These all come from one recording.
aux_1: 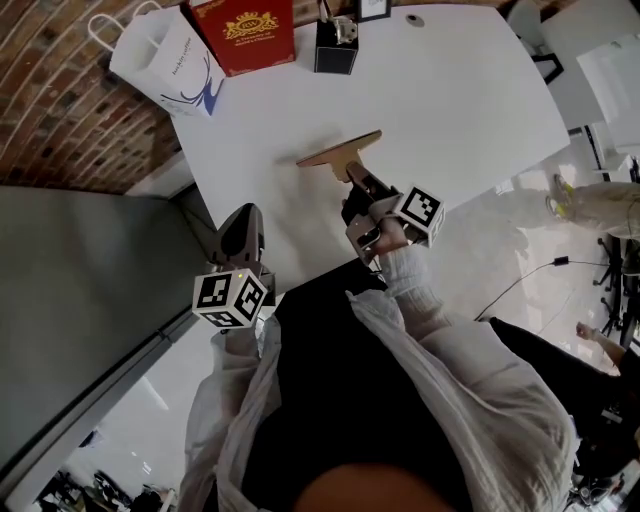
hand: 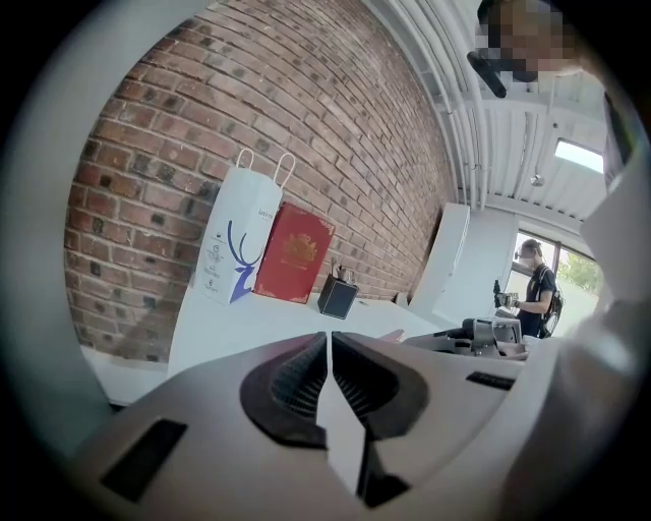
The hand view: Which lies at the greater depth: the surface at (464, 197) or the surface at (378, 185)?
The surface at (464, 197) is farther.
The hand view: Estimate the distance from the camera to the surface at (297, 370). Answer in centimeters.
Roughly 7.0 centimeters from the viewpoint.
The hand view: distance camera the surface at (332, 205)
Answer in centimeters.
Around 56.5 centimeters.
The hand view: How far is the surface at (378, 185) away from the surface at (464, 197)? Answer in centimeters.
Looks like 229.9 centimeters.
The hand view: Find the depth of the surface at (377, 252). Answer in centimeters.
It's about 85.7 centimeters away.
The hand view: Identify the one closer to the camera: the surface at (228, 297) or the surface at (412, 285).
I'd say the surface at (228, 297).
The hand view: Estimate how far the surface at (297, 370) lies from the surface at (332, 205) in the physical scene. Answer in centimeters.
Roughly 56.2 centimeters in a straight line.
